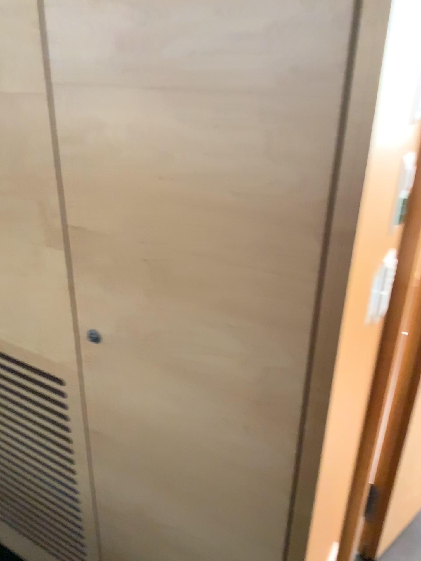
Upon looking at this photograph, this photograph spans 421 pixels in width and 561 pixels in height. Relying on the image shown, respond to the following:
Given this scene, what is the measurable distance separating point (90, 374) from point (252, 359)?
0.44 m

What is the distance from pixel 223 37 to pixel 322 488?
93cm

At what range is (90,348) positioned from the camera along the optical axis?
104 centimetres

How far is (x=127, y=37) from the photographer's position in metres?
0.72

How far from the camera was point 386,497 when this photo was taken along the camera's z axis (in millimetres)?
1552

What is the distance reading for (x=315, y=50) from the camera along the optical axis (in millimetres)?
593

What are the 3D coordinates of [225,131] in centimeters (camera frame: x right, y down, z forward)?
(2, -21, 69)

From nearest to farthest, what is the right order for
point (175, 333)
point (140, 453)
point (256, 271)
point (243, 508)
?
point (256, 271)
point (175, 333)
point (243, 508)
point (140, 453)

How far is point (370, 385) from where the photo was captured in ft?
4.12

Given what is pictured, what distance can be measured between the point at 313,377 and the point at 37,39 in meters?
0.75

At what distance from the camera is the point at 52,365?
1.14m

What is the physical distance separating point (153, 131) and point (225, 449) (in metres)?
0.62

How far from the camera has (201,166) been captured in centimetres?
74

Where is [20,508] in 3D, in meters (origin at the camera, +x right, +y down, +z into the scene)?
(-0.62, 0.77, 1.52)

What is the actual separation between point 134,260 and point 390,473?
1206mm

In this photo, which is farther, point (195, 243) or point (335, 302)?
point (195, 243)

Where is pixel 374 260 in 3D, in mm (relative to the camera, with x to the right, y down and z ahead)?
(324, -27, 913)

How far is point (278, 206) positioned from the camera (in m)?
0.69

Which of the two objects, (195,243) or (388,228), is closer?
(195,243)

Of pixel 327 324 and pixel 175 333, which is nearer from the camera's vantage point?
pixel 327 324

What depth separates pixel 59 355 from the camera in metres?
1.11

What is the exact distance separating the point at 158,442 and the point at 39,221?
1.78 ft

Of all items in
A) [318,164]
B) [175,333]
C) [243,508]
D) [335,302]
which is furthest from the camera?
[243,508]
